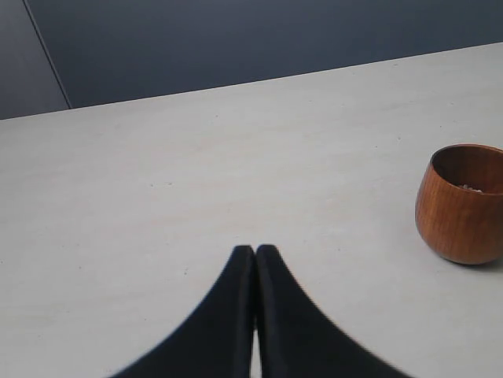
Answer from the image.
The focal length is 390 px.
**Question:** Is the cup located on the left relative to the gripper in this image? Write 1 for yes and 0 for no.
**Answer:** 0

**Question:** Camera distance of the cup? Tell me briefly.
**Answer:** Estimated at 27.2 cm.

